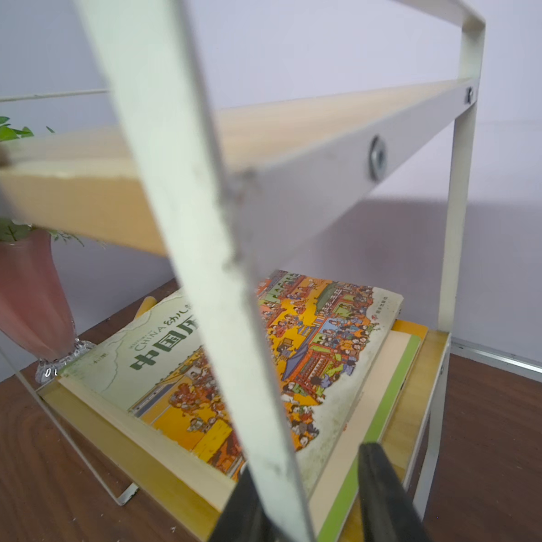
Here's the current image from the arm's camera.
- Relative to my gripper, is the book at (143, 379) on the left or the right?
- left
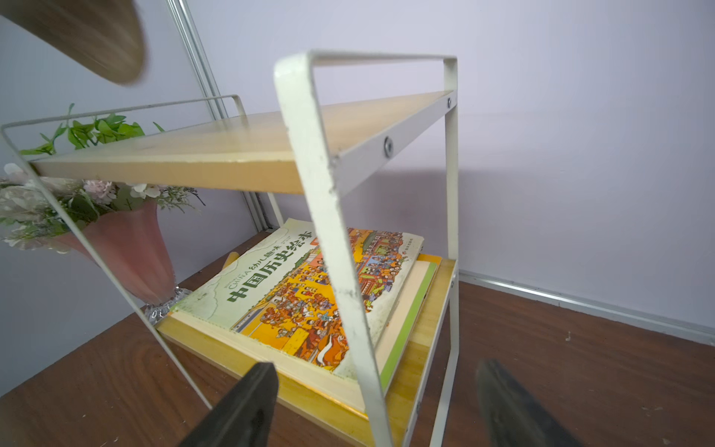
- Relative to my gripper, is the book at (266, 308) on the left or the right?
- left
